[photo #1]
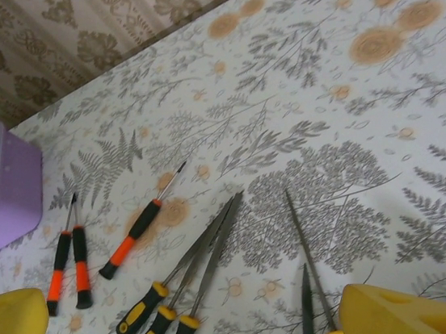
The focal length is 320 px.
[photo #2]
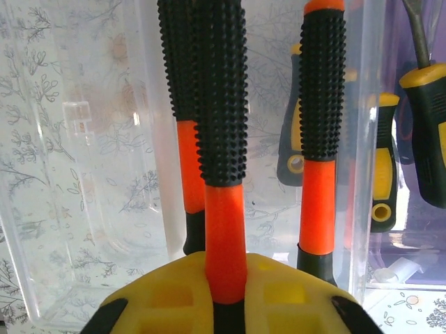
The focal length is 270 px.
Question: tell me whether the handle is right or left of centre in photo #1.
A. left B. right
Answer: A

